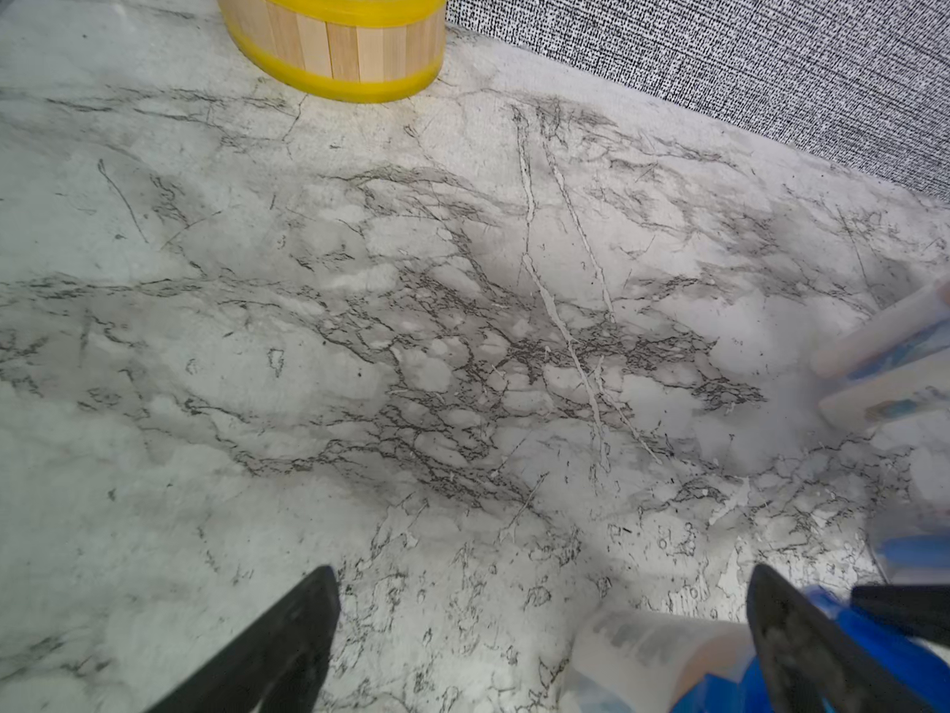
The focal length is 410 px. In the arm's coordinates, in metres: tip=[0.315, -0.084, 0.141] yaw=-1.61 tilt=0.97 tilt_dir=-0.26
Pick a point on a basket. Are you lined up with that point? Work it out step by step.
Basket: pixel (347, 47)
Going straight down, the gripper lands at: (454, 579)
Error right in the image ≈ -0.102 m
Error up in the image ≈ 0.296 m
Image right, in the arm's axes = (cos(yaw), sin(yaw)) = (cos(-1.61), sin(-1.61)) = (-0.039, -0.999)
Image up, in the arm's axes = (-sin(yaw), cos(yaw)) = (0.999, -0.039)
Move = error right · image right + error up · image up = -0.102 · (-0.039, -0.999) + 0.296 · (0.999, -0.039) = (0.300, 0.090) m
Goal = tip + move = (0.315, -0.084) + (0.300, 0.090) = (0.615, 0.006) m
Distance to move = √(0.300² + 0.090²) = 0.313 m
Lined up (within 0.02 m)? 0.313 ≥ 0.02, so no
